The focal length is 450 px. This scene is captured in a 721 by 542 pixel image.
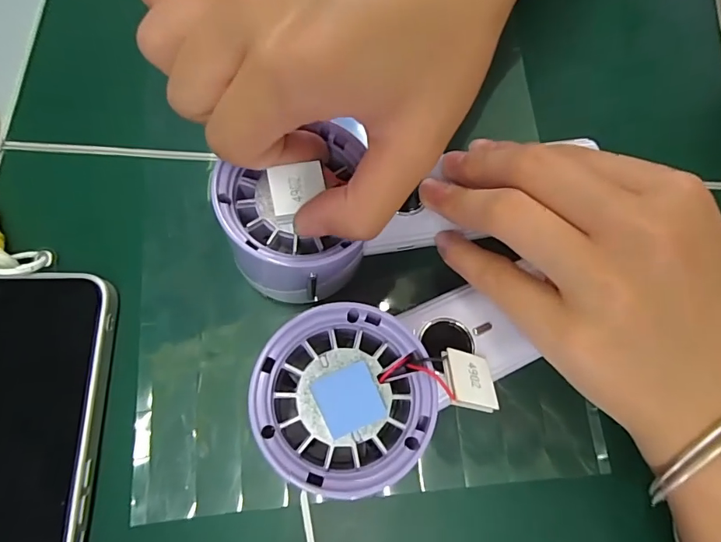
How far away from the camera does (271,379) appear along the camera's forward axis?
15.7cm

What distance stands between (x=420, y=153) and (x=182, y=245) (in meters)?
0.14

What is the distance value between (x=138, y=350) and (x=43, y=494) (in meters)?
0.08

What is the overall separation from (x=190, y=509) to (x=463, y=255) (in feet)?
0.54

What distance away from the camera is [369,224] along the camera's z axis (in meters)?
0.16

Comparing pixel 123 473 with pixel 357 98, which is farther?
pixel 123 473

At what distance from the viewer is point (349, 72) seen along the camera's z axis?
126 millimetres

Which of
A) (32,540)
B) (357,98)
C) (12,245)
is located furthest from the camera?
(12,245)

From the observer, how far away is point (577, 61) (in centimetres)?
26.1

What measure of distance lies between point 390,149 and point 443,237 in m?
0.06

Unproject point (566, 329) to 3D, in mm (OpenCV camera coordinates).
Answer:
(68, 19, 148)

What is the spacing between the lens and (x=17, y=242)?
0.770 feet

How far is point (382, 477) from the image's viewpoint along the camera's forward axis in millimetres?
149

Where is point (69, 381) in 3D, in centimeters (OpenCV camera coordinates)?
(-15.5, 6.0, 24.5)

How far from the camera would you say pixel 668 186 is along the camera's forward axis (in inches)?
5.70

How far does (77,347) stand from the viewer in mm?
249

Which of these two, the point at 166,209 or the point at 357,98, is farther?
the point at 166,209

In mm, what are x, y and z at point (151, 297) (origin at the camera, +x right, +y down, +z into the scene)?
(-106, 14, 232)

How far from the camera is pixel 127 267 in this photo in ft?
0.77

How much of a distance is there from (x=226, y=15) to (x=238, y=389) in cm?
16.0

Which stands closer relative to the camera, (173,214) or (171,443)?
(171,443)

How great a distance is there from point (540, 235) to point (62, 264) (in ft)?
0.75

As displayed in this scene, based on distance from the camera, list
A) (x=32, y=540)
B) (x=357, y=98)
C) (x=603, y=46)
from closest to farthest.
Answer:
(x=357, y=98) < (x=32, y=540) < (x=603, y=46)
